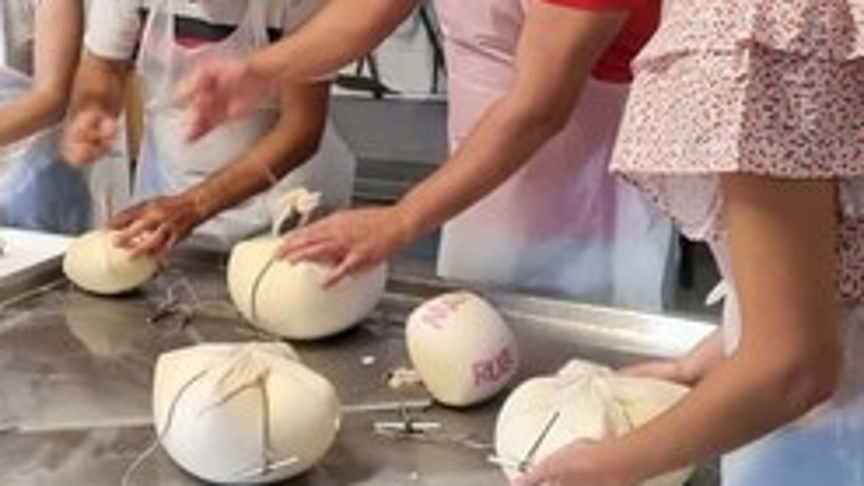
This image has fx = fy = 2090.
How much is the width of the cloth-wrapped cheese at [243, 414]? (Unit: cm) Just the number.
21
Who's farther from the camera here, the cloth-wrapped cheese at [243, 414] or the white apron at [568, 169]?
white apron
